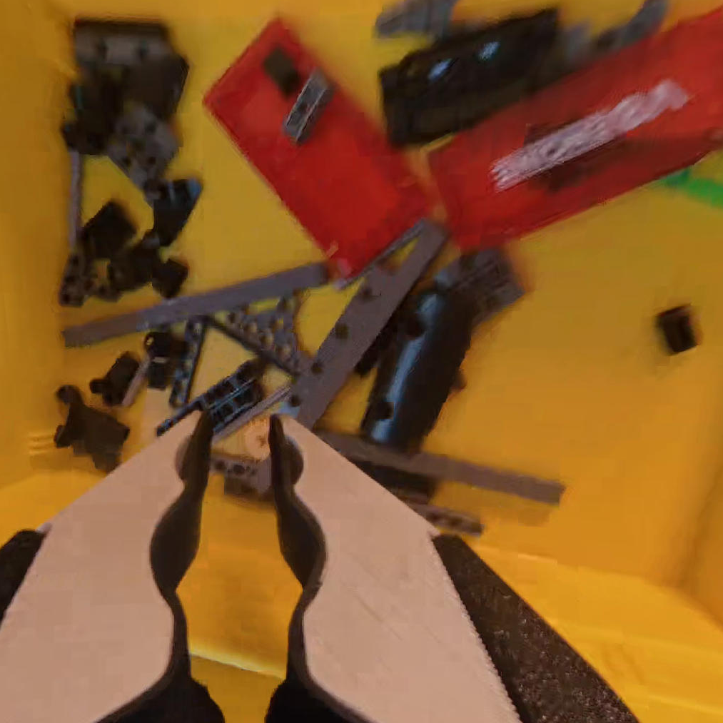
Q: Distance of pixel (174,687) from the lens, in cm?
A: 6.1 centimetres
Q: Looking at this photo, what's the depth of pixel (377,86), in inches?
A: 9.3 inches
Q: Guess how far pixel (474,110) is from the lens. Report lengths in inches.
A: 8.9 inches
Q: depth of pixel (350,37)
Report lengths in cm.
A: 23.8 centimetres
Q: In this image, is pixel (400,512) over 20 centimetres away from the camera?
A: no
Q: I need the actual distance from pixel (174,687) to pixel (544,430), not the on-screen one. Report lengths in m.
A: 0.191 metres
